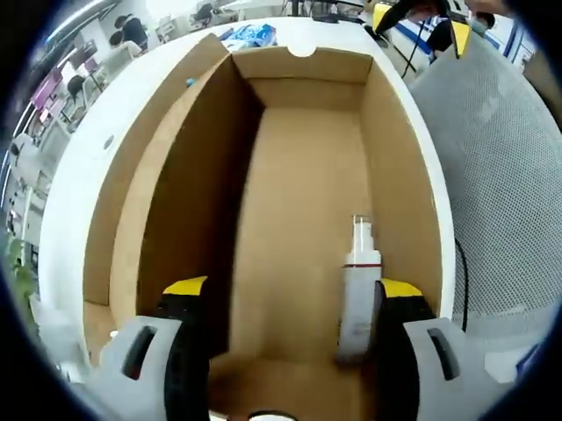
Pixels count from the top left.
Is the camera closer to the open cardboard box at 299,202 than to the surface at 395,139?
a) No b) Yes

a

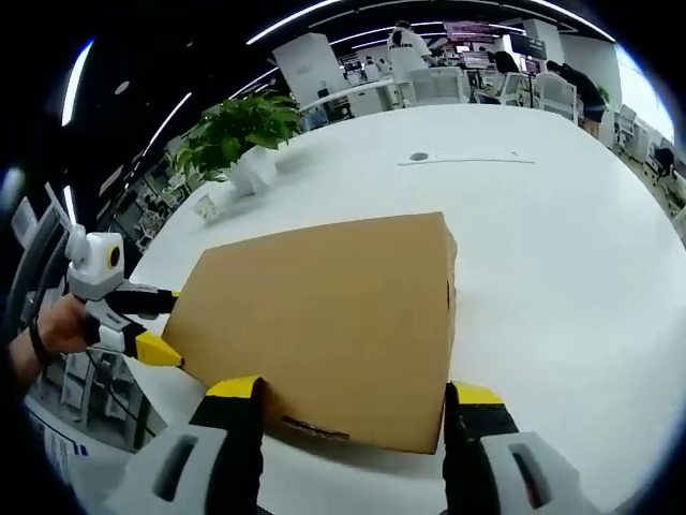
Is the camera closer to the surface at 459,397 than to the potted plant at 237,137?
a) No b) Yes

b

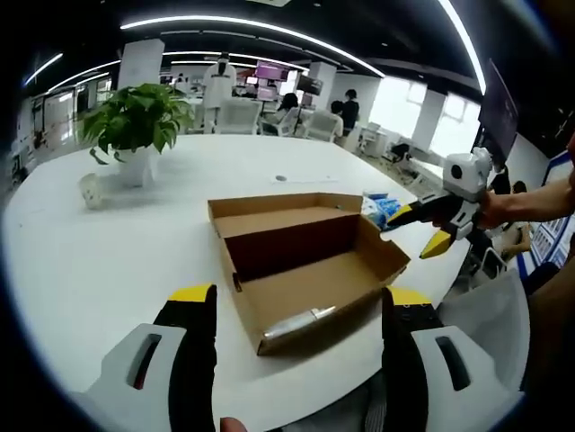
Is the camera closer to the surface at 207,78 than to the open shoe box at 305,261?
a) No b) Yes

a

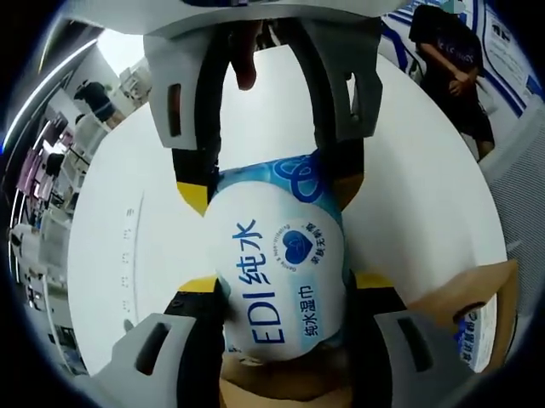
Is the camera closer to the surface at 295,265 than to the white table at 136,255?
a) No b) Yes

b

